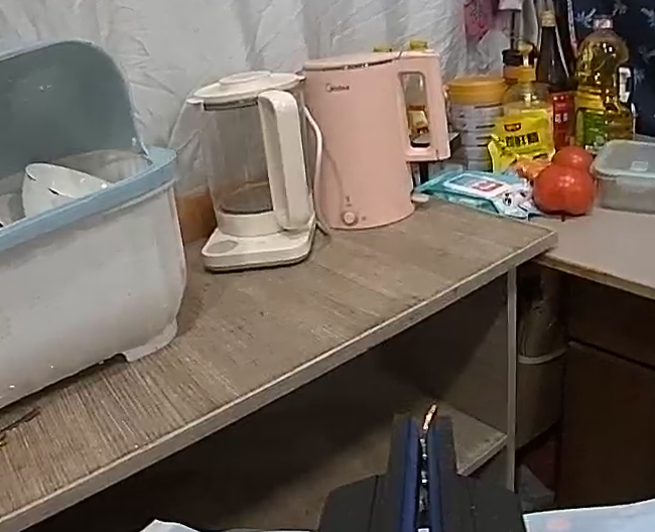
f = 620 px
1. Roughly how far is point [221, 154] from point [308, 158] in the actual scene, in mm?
approximately 127mm
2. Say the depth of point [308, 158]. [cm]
approximately 80.2cm
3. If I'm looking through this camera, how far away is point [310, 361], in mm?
approximately 578mm
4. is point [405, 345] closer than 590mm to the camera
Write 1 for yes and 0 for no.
0
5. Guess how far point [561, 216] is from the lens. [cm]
approximately 87.4cm
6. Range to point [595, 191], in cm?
approximately 88.4cm
